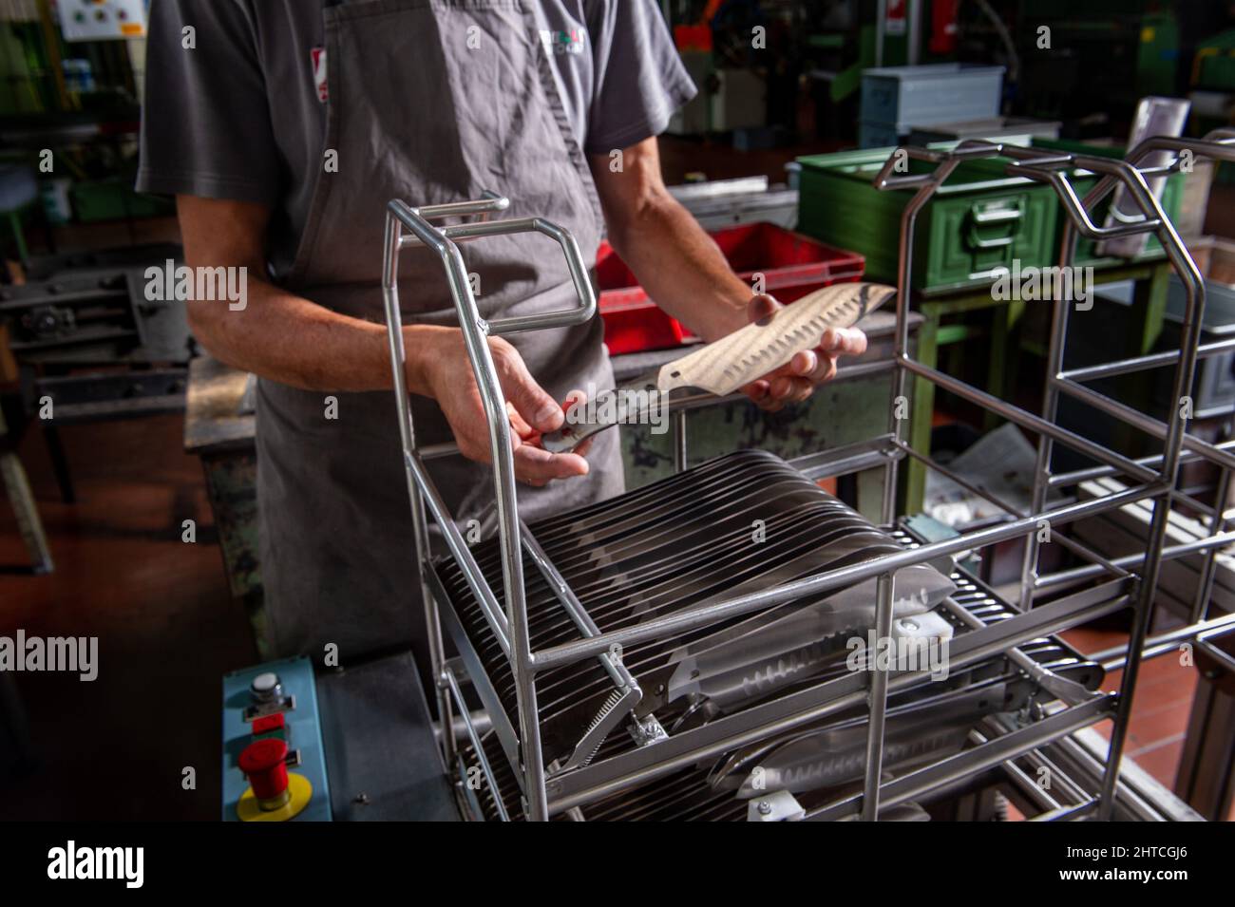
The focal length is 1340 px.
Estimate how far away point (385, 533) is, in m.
1.306
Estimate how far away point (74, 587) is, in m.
2.761
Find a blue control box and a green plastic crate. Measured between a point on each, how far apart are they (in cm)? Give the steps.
Blue control box: at (294, 732), depth ≈ 115.7 cm
Green plastic crate: at (954, 217), depth ≈ 220.2 cm
Offset across the image ≈ 104.5 cm
Depth offset = 220.2 − 115.7 = 104.5 cm
Total distance = √(offset across the image² + depth offset²) = √(104.5² + 104.5²) = 147.8 cm
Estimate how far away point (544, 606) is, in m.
1.036
